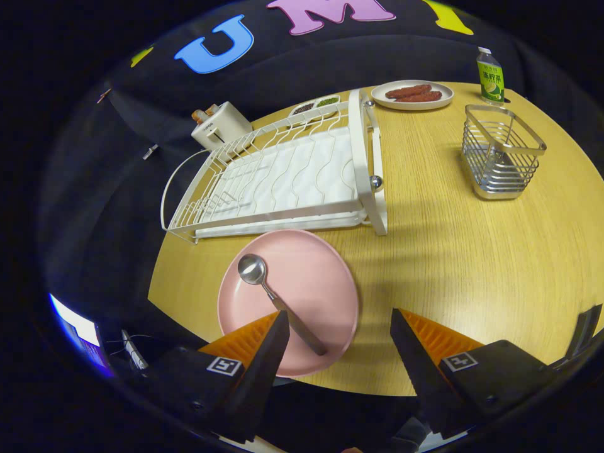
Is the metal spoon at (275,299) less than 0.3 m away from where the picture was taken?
yes
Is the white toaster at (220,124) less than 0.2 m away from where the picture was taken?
no
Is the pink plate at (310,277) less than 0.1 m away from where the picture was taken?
no
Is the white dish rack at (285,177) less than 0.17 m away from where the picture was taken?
no
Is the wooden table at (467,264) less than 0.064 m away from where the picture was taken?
no
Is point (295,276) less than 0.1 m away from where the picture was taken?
no
